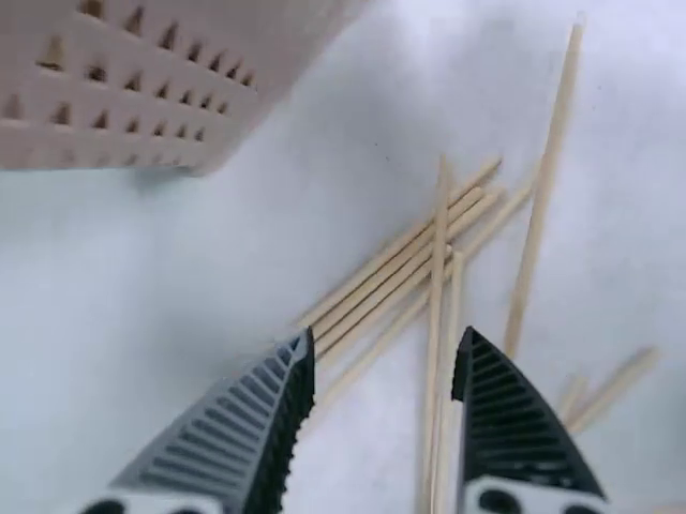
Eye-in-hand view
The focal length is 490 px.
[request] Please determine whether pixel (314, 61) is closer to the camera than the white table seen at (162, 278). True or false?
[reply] True
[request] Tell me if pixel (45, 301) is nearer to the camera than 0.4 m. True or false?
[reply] True
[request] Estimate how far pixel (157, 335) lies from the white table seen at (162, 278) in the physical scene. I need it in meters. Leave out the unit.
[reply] 0.030
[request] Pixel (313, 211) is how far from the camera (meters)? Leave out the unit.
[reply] 0.214
